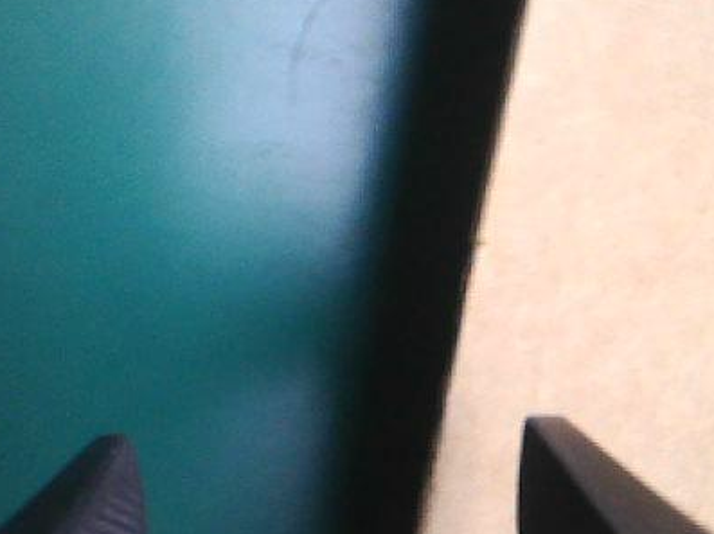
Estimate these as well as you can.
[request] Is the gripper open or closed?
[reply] Open, fingers wide apart
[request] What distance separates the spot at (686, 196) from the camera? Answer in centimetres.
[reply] Around 17.9 cm
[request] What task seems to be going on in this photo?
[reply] The gripper is held open close to a teal surface and a beige one, but the exact task isn't clear.
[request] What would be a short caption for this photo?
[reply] Blurry close-up of teal and beige surfaces
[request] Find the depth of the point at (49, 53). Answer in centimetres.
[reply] Around 15.4 cm
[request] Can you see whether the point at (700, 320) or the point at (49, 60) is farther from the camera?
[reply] The point at (700, 320)
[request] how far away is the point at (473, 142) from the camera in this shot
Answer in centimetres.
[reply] Around 17.5 cm
